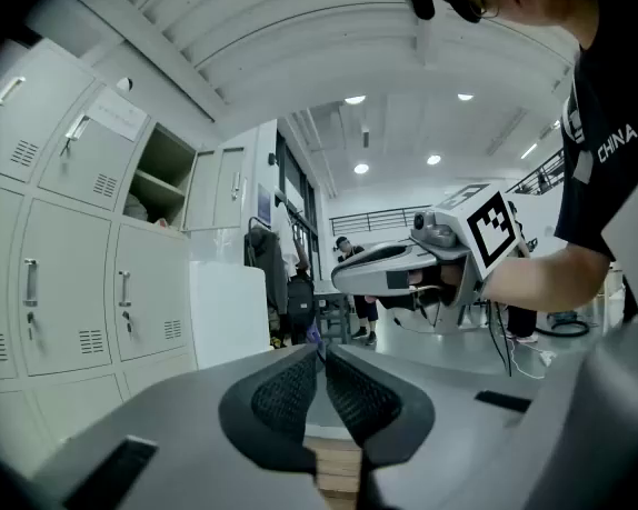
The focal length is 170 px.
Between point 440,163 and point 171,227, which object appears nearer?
point 171,227

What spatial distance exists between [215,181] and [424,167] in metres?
8.336

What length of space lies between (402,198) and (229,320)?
763.8 centimetres

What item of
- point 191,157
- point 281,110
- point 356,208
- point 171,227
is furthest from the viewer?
point 356,208

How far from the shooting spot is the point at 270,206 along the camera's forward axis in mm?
2282

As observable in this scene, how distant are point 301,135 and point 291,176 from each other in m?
1.202

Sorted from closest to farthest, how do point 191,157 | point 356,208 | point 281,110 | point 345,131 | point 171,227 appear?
point 171,227 < point 191,157 < point 281,110 < point 345,131 < point 356,208

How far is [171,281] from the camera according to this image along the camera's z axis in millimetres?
515

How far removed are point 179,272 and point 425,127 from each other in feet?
24.618

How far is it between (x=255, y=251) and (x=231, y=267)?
26.06 inches

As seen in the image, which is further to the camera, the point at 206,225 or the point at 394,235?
the point at 394,235

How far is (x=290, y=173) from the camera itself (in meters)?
4.538

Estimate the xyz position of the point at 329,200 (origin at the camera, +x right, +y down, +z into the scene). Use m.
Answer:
(0.461, -2.429, 7.289)

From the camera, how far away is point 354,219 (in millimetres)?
7013

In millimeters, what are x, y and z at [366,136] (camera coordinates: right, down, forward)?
(1279, -3307, 4028)

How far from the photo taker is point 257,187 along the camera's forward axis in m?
1.998

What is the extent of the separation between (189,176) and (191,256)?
16.12 inches

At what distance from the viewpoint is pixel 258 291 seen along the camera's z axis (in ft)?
3.213

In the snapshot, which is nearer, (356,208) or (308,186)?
(308,186)

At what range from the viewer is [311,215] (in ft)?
18.961

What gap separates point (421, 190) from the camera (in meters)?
6.432

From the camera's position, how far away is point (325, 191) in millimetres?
6819

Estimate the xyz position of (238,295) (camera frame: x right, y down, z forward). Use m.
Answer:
(-0.417, 0.205, 0.811)
